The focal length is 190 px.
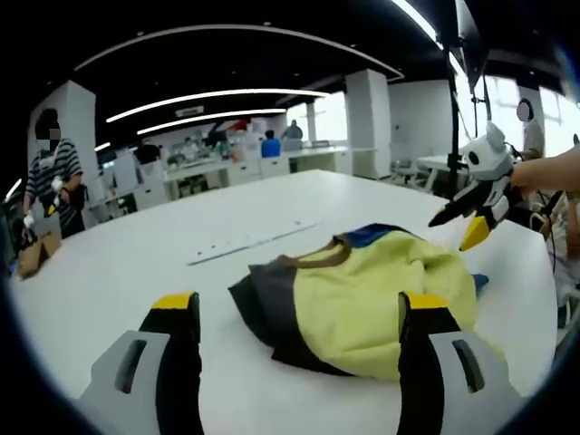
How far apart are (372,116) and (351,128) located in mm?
668

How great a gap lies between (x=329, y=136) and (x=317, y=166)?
8.245ft

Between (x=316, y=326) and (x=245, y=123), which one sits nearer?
(x=316, y=326)

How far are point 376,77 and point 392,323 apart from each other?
4.92 meters

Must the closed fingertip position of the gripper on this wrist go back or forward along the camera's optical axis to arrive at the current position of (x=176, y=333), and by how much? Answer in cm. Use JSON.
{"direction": "back", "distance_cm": 6.7}

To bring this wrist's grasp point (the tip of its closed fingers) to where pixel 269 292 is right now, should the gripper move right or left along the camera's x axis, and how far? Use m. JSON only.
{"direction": "left", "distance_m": 0.027}

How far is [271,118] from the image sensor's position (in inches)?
230.90

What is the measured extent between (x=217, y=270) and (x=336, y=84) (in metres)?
5.72

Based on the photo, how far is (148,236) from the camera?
0.43 meters

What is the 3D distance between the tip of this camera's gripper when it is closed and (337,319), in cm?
8.9

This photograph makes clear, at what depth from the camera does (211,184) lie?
170.18 inches

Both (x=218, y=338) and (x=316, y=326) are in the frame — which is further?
(x=218, y=338)

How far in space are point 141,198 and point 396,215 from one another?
2286 millimetres

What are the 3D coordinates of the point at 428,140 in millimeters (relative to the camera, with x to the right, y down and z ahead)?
(3045, -1694, 3526)

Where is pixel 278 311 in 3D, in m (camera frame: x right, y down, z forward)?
(-0.018, 0.089, 0.158)

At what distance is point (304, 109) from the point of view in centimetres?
564.6

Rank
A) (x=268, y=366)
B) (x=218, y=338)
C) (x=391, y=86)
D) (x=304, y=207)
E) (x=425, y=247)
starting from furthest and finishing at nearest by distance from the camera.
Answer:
(x=391, y=86) → (x=304, y=207) → (x=425, y=247) → (x=218, y=338) → (x=268, y=366)

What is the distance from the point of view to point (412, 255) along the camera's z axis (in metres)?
0.25

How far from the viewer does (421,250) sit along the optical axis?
24.0cm

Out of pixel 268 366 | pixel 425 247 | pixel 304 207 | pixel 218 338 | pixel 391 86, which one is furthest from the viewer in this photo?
pixel 391 86

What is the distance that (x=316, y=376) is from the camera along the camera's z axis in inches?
5.13

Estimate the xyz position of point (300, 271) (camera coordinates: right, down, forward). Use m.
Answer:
(0.003, 0.080, 0.256)

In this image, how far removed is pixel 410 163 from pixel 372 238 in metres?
3.24

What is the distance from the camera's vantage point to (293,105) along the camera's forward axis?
578.7 cm

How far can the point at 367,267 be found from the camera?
26.9 cm

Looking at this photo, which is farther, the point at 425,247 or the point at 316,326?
the point at 425,247

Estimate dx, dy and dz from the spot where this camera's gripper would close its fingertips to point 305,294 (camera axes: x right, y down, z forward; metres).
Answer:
(0.011, 0.037, 0.070)
